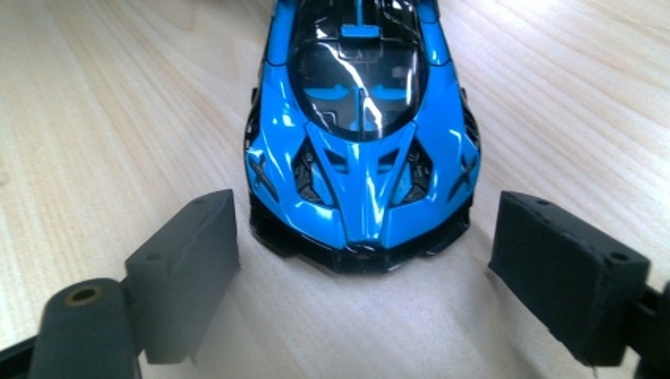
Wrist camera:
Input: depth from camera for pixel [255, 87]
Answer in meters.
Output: 0.139 meters
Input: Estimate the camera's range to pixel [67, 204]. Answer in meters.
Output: 0.113 meters
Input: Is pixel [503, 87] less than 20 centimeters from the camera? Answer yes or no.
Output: yes
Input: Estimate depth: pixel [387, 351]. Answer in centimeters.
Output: 9.1 centimeters
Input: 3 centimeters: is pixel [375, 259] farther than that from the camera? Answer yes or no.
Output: yes
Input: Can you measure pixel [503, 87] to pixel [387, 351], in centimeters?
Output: 11.2 centimeters
